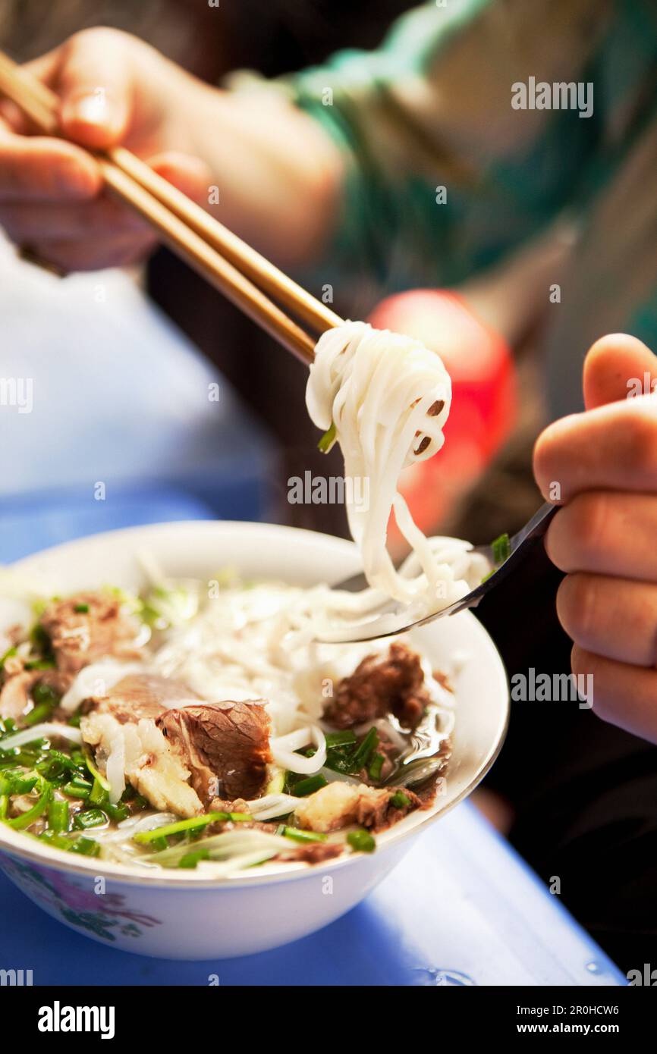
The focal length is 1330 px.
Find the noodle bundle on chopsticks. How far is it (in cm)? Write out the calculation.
Pixel: (381, 445)
Edge pixels: (354, 323), (429, 611)
Apparent size = √((429 − 354)² + (611 − 323)²) = 298 px
Actual size ≈ 9.1 cm
Depth = focal length × actual size / apparent size = 1330 × 9.1 / 298 = 40.6 cm
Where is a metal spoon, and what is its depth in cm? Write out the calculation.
Pixel: (457, 605)
Edge pixels: (319, 639), (557, 508)
Apparent size = √((557 − 319)² + (639 − 508)²) = 272 px
Actual size ≈ 7.8 cm
Depth = focal length × actual size / apparent size = 1330 × 7.8 / 272 = 38.1 cm
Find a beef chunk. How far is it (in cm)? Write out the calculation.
Pixel: (354, 807)
Edge pixels: (294, 811), (423, 802)
Apparent size = √((423 − 294)² + (811 − 802)²) = 129 px
Actual size ≈ 3.6 cm
Depth = focal length × actual size / apparent size = 1330 × 3.6 / 129 = 37.1 cm
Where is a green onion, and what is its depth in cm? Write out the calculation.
Pixel: (180, 826)
Edge pixels: (133, 840), (250, 817)
Apparent size = √((250 − 133)² + (840 − 817)²) = 119 px
Actual size ≈ 3.3 cm
Depth = focal length × actual size / apparent size = 1330 × 3.3 / 119 = 36.9 cm
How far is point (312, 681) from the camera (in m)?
0.434
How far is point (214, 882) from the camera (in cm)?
33.7
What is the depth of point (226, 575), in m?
0.504
